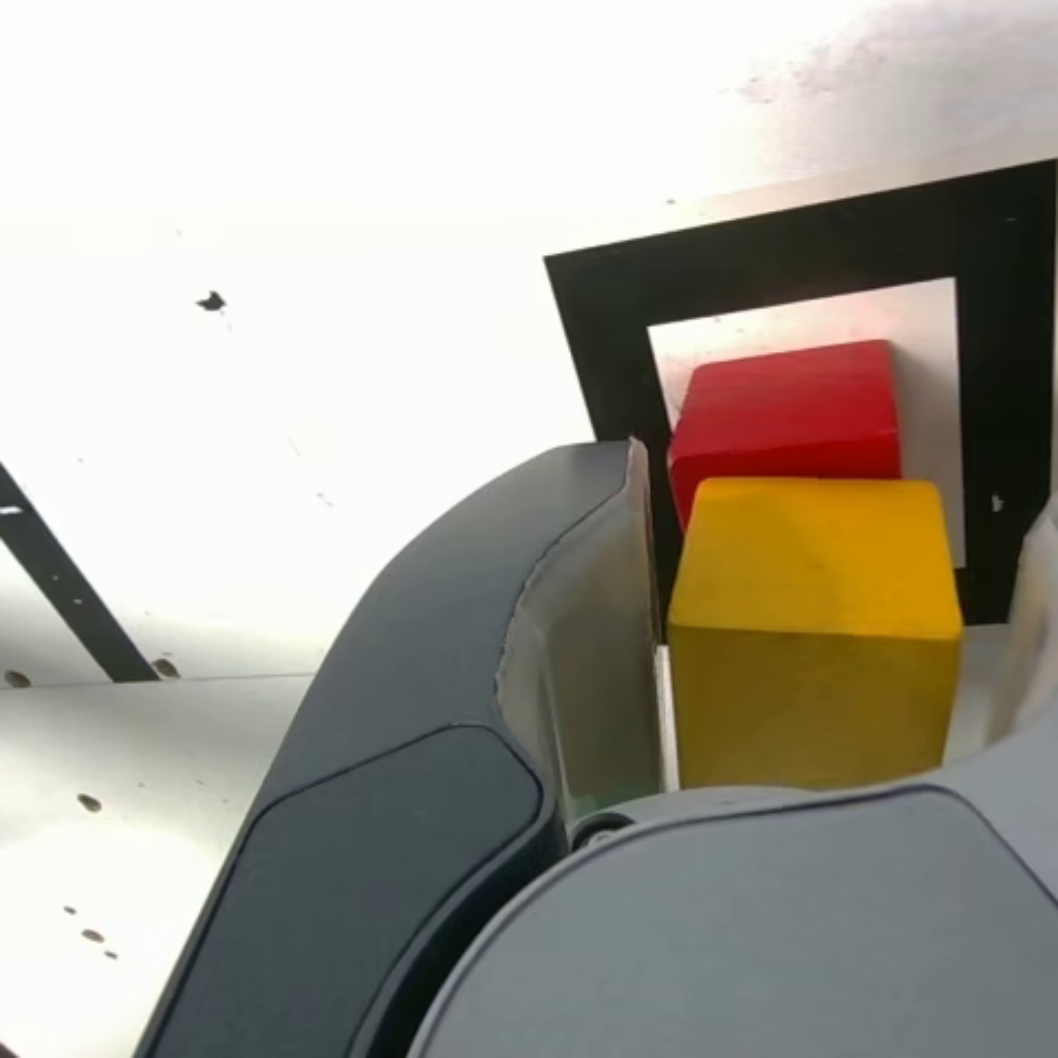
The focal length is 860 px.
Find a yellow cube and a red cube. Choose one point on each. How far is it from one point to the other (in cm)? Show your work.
Yellow cube: pixel (816, 627), depth ≈ 11.6 cm
Red cube: pixel (785, 422), depth ≈ 15.4 cm
Offset in the image plane ≈ 3.3 cm
Depth offset = 15.4 - 11.6 = 3.8 cm
Distance = √(offset in the image plane² + depth offset²) = √(3.3² + 3.8²) = 5.0 cm
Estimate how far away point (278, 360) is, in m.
0.202
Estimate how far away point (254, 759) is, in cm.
29.6
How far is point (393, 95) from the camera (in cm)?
16.3
